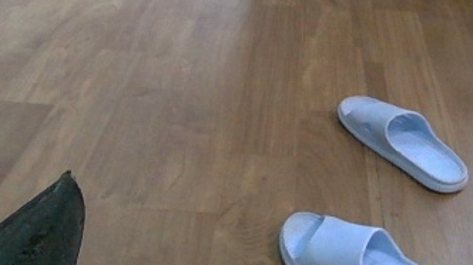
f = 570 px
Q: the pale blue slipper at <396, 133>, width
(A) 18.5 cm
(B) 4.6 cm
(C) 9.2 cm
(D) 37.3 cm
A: (C)
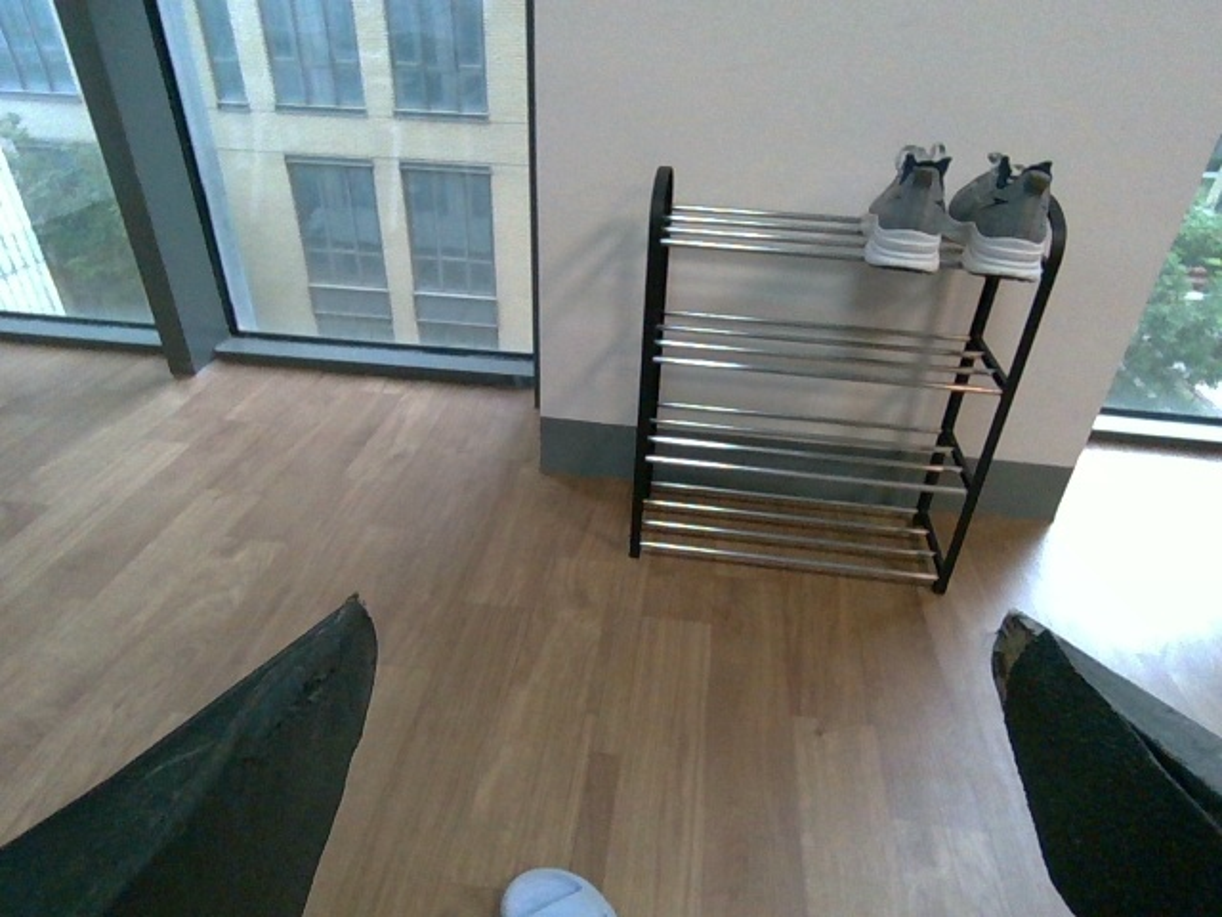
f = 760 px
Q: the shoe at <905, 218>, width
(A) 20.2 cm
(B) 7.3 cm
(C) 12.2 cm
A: (B)
